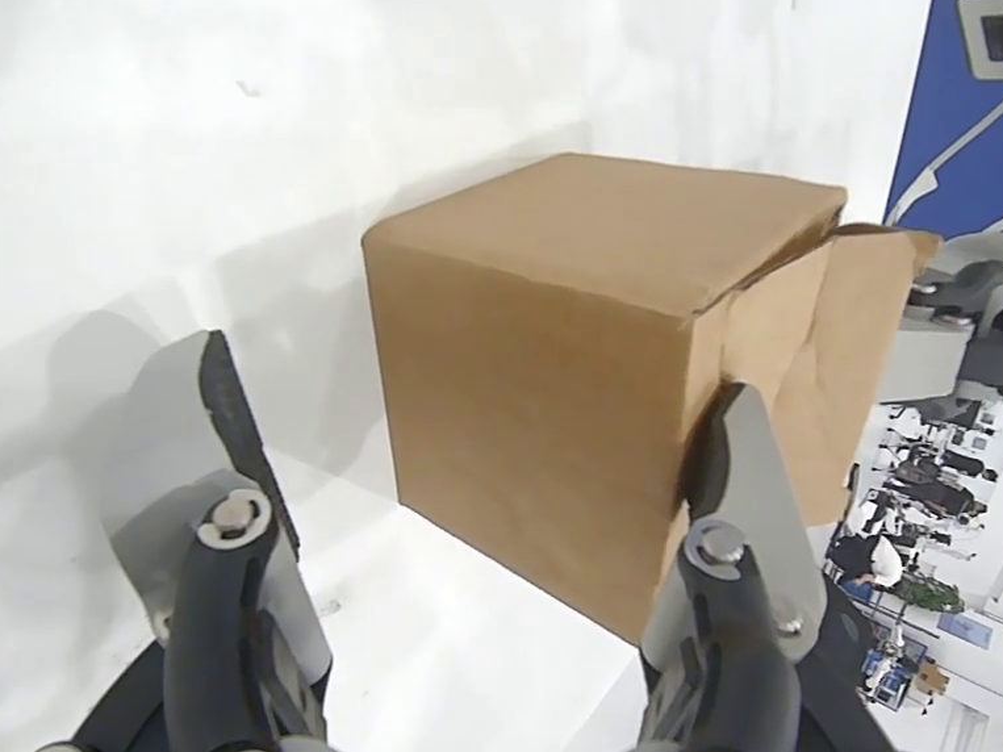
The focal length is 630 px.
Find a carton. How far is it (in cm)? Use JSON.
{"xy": [552, 392], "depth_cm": 12.3}
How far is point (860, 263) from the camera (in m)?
0.137
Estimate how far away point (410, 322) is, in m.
0.143
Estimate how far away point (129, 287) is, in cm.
10.8
